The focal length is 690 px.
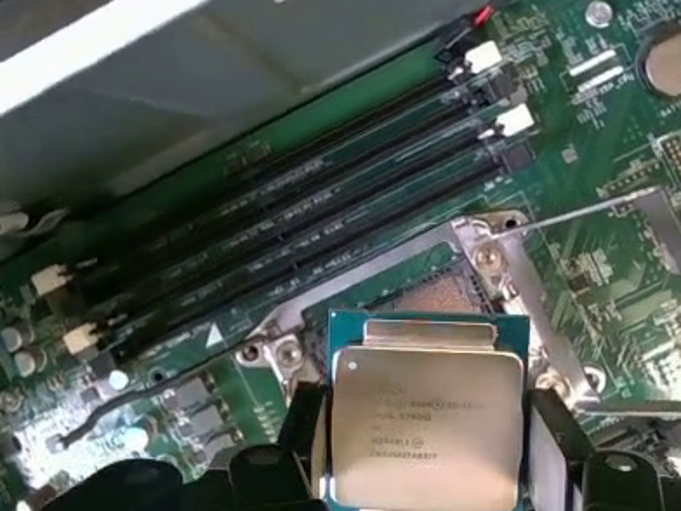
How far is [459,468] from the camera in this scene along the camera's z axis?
0.459 feet

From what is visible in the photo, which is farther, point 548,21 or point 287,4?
point 548,21

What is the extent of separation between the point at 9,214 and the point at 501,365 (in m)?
0.14

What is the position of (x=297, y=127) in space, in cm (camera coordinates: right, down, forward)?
(-1.3, -4.1, 21.8)

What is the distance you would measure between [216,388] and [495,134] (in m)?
0.12

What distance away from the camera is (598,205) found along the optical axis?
8.33 inches

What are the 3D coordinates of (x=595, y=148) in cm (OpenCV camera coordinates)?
(8.0, -3.4, 21.0)

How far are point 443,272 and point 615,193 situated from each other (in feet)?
0.20

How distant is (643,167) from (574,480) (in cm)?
13.2

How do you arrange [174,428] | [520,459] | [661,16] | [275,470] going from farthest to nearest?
1. [174,428]
2. [661,16]
3. [520,459]
4. [275,470]

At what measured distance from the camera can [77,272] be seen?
22.1 centimetres

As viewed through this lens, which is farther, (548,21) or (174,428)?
(174,428)

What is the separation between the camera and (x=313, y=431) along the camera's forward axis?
12.5 cm

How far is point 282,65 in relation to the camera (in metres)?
0.16

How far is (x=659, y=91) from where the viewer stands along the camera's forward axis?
20.1cm

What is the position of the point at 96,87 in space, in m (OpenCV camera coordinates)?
(-0.044, -0.030, 0.124)

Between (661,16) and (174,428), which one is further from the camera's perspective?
(174,428)

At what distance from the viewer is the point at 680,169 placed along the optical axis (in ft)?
0.68

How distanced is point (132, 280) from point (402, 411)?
0.397ft

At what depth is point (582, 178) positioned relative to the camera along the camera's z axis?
21.1cm

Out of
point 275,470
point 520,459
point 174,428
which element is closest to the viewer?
point 275,470

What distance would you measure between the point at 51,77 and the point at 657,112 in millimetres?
190

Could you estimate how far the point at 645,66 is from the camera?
0.20 meters
